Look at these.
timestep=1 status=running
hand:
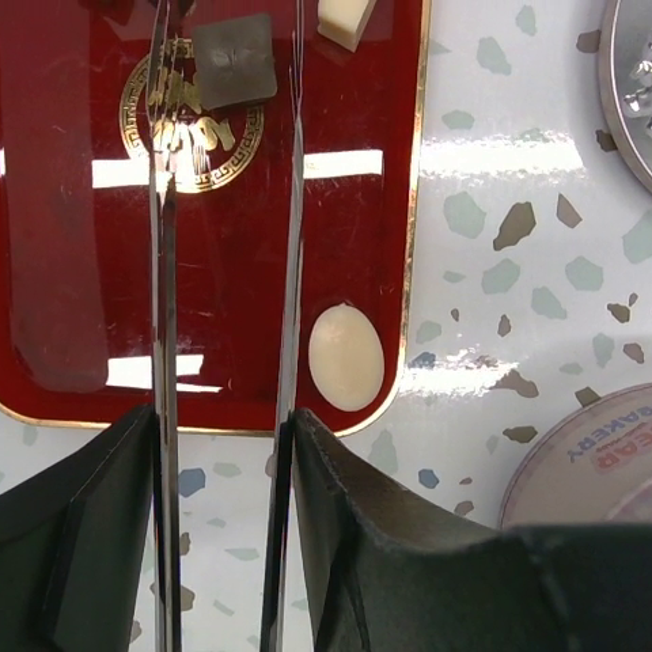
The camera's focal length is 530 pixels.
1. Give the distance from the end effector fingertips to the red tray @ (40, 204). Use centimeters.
12.3cm
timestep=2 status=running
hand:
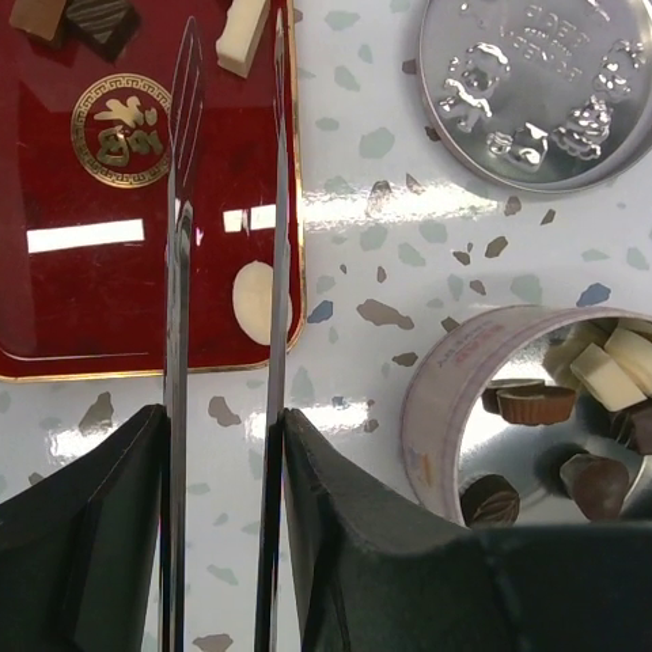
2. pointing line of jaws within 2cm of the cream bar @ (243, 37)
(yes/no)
no
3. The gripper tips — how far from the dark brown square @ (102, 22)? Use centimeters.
19.9cm
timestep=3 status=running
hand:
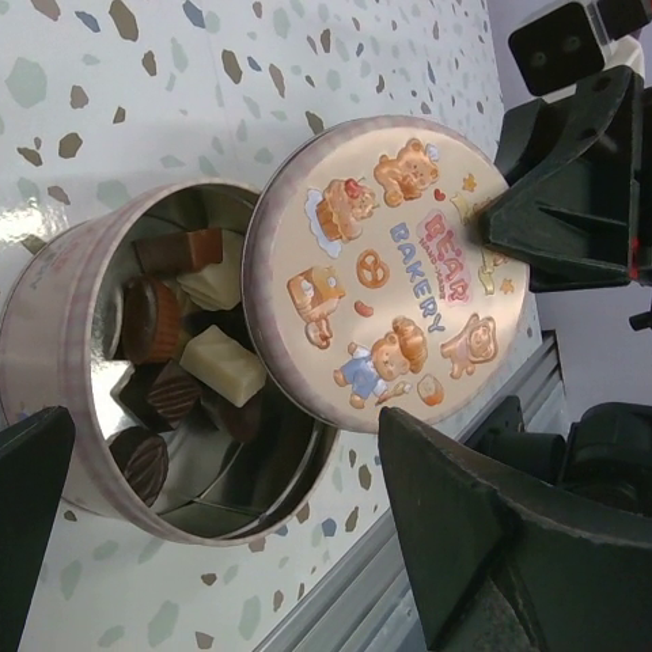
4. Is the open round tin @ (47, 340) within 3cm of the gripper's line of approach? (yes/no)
no
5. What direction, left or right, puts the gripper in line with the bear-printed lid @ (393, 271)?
right
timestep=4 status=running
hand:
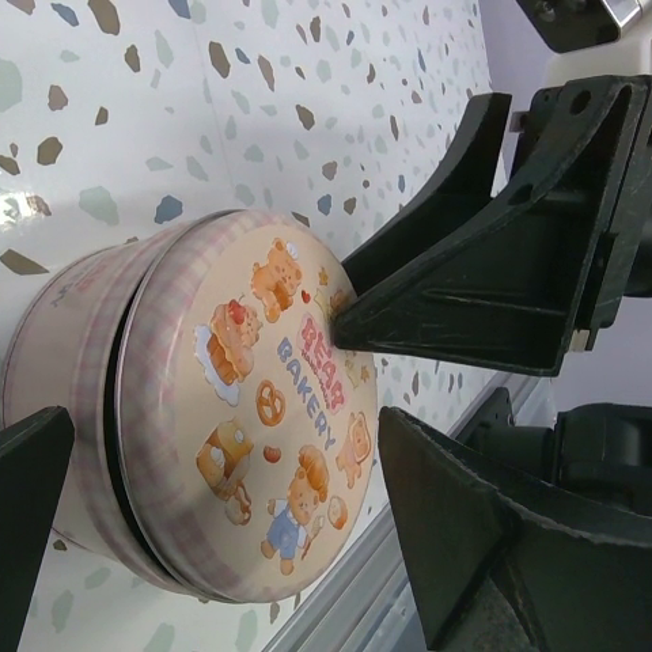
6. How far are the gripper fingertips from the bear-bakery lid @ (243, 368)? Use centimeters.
1.9cm
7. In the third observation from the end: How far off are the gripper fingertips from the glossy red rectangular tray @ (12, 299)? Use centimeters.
16.5cm
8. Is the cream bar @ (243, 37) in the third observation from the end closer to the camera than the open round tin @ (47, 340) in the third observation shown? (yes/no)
no
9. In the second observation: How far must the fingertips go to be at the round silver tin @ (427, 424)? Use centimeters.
13.6cm
